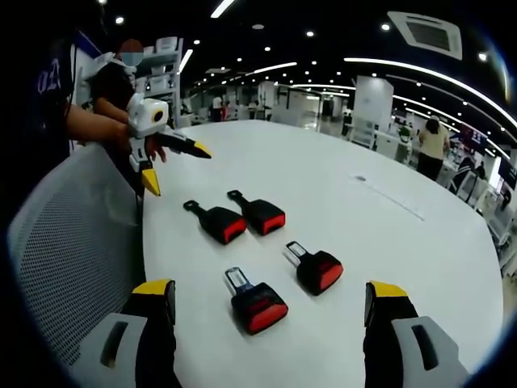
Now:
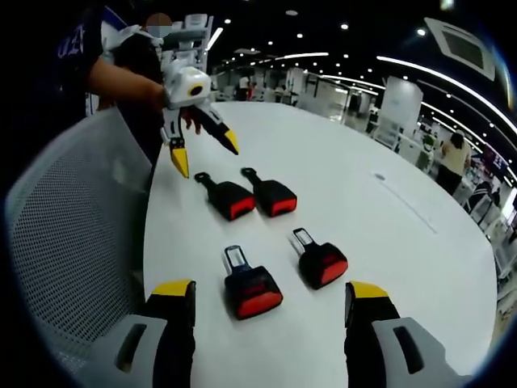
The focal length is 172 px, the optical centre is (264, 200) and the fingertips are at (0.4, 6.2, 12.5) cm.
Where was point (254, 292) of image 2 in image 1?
[260, 307]
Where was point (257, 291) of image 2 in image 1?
[263, 306]
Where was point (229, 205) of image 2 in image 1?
[222, 230]
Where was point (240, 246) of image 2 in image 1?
[239, 268]
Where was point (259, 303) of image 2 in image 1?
[267, 316]
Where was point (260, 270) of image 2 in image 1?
[262, 286]
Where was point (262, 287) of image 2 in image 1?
[267, 301]
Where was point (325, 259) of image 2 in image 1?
[320, 267]
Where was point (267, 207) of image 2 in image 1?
[258, 226]
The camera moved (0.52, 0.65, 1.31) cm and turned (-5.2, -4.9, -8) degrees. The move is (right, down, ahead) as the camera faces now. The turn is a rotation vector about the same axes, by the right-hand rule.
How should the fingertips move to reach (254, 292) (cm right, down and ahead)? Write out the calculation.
In image 1: (260, 307)
Lens distortion: too large to triangulate
Estimated depth ≈ 14.8 cm
Right of the camera ≈ -1.0 cm
Down from the camera ≈ 8.9 cm
Offset = (right, down, depth) - fingertips = (-1.0, 8.9, 14.8) - (0.4, 6.2, 12.5) = (-1.4, 2.7, 2.3) cm
Between the fingers? no
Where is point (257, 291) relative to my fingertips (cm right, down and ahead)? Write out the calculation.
In image 1: (263, 306)
Lens distortion: too large to triangulate
Estimated depth ≈ 14.9 cm
Right of the camera ≈ -0.6 cm
Down from the camera ≈ 8.8 cm
Offset = (right, down, depth) - fingertips = (-0.6, 8.8, 14.9) - (0.4, 6.2, 12.5) = (-1.0, 2.6, 2.4) cm
Between the fingers? no
